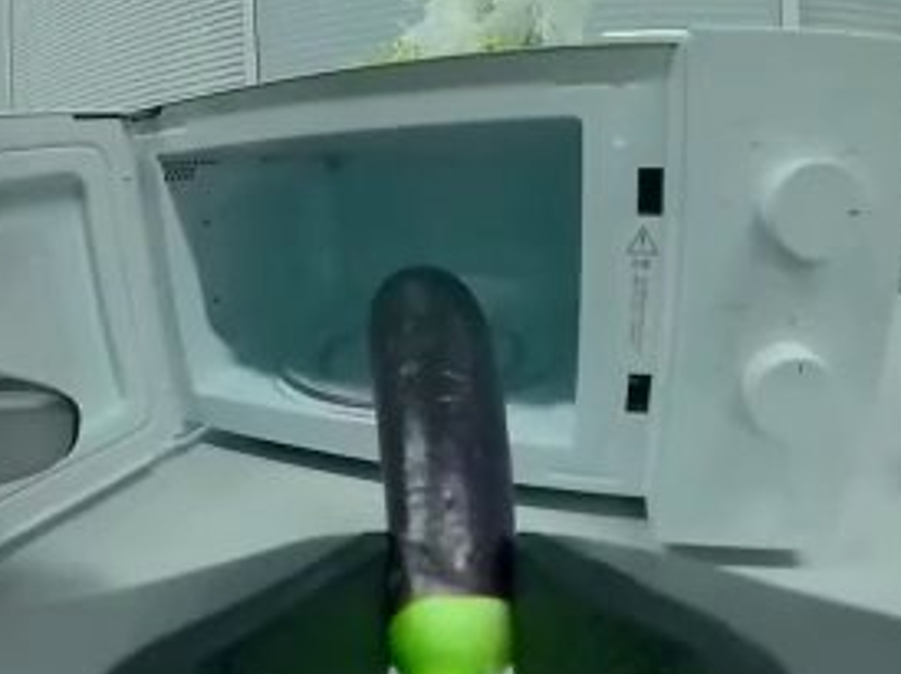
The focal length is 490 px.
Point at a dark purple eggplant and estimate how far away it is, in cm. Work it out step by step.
Position in the image: (442, 442)
Edge pixels: (388, 523), (512, 515)
Span in the image = √((512 - 388)² + (523 - 515)²) = 124 px
Physical span ≈ 3.0 cm
Distance = focal length · physical span / span in the image = 490 · 3.0 / 124 = 11.9 cm
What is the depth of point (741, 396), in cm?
19.6
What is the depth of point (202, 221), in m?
0.359
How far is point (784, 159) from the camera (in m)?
0.169
